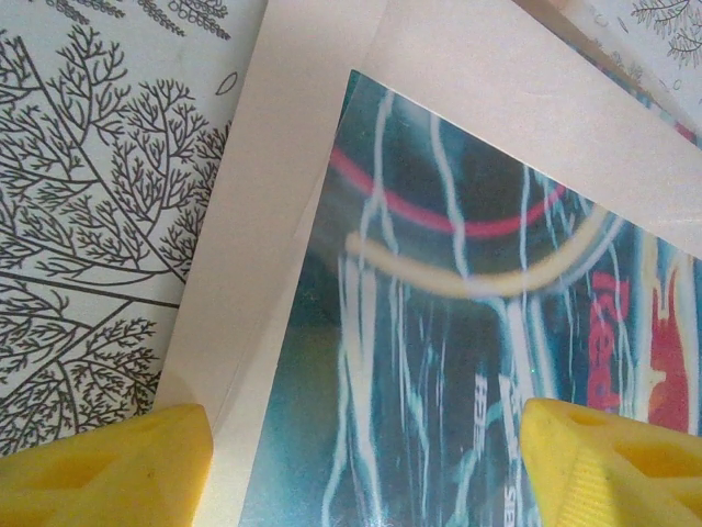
> Between the point at (82, 181) and the point at (83, 70), how far is it? Use m.
0.023
> Checking: how far is the point at (83, 70) from my camera right now? Use m.
0.087
> closest to cam between the point at (369, 247) and the point at (82, 181)?
point at (82, 181)
> Could you figure out which of the point at (35, 139) and the point at (625, 40) is farther away?
point at (625, 40)
> How far does the point at (158, 447) lie from the point of view of this shot? Use m.
0.073
> How far is the point at (389, 80) from where the picture was taken? Use m.
0.121
